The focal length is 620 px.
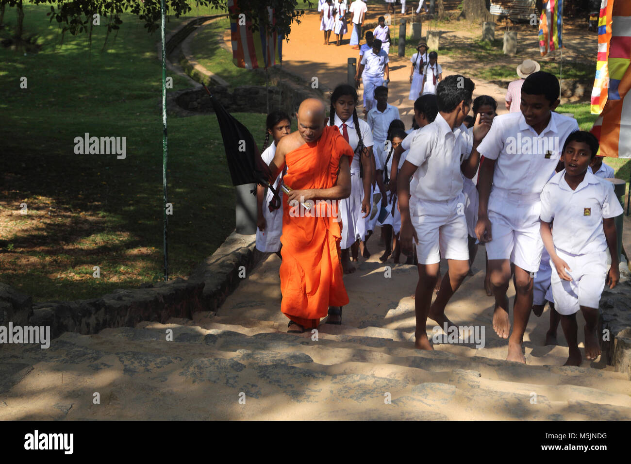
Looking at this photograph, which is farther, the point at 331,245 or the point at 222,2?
the point at 222,2

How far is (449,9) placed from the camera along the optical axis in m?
30.5

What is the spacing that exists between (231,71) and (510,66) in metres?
10.2

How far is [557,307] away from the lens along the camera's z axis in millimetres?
4453

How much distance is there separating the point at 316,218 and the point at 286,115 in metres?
1.58

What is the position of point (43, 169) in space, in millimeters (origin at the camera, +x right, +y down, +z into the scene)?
(-4534, -1041, 10305)

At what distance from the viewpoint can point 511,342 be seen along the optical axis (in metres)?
4.58

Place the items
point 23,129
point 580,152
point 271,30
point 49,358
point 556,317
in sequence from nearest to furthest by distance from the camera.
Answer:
point 49,358
point 580,152
point 556,317
point 271,30
point 23,129

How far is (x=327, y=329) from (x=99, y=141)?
9.35 metres

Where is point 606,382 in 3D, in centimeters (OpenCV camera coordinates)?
(161, 83, 342)

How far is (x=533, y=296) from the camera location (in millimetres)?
4730

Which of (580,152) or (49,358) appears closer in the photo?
(49,358)

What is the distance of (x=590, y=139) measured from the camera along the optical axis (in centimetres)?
417

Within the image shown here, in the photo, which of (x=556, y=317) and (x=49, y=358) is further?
(x=556, y=317)

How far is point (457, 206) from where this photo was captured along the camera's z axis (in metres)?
4.71

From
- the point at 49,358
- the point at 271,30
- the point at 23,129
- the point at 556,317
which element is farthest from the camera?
the point at 23,129

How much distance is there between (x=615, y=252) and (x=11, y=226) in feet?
22.6

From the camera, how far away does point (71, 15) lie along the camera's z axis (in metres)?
9.41

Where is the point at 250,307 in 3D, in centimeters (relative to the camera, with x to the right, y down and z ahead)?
(-65, 76, 619)

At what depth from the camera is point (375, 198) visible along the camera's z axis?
25.7ft

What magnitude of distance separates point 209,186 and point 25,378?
8066 mm

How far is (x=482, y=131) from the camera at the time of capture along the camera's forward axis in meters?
5.25

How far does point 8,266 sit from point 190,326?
125 inches
